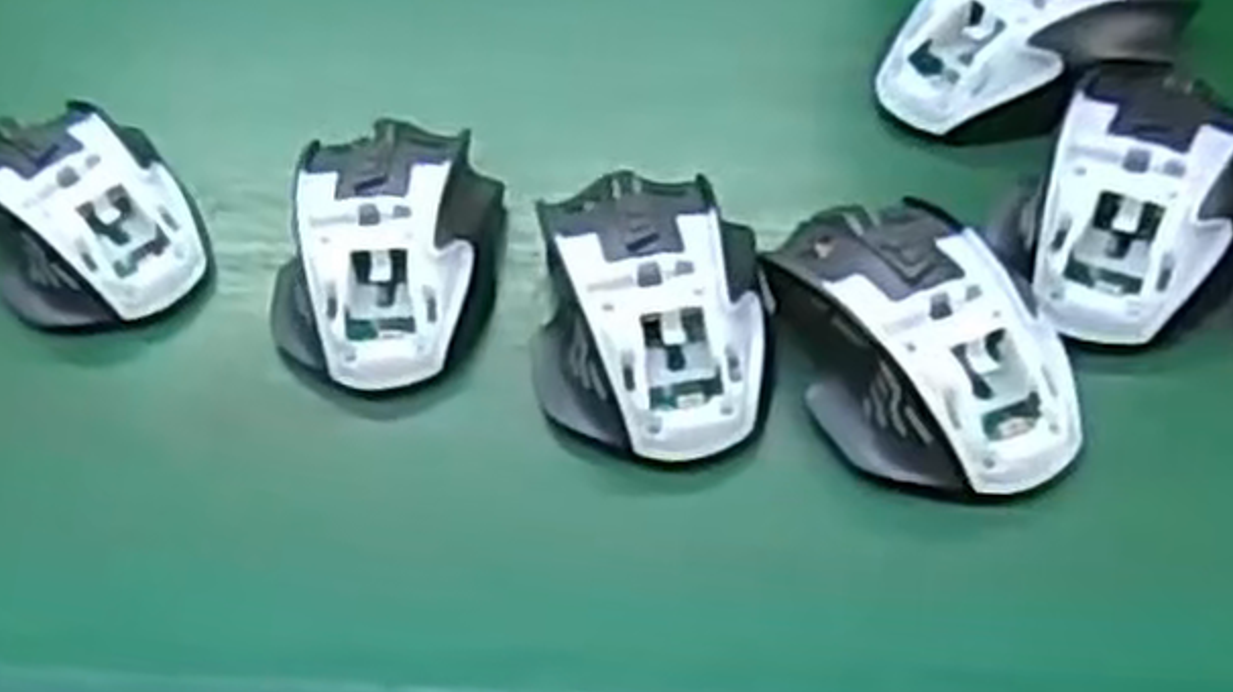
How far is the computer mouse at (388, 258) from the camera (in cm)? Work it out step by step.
Opposite edges: (387, 119), (387, 399)
Real size ≈ 9.6 cm
Size in pixels = 399 - 119 = 280 px
Focal length ≈ 1560 px
Depth = focal length · real size / size in pixels = 1560 · 9.6 / 280 = 53.5 cm
